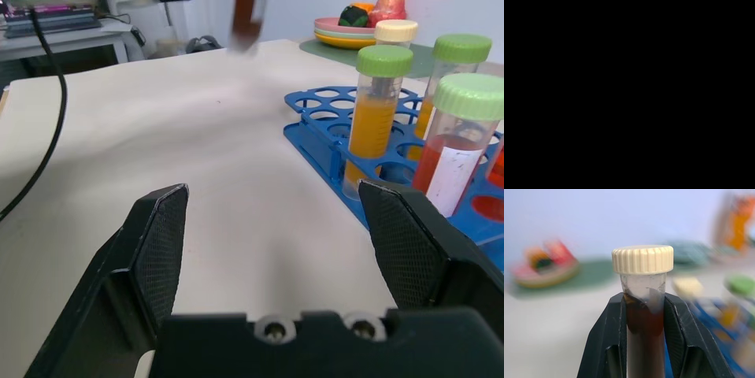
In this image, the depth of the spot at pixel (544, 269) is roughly 450 mm.
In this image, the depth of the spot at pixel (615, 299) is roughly 86 mm.
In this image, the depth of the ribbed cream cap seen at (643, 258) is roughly 71 mm.
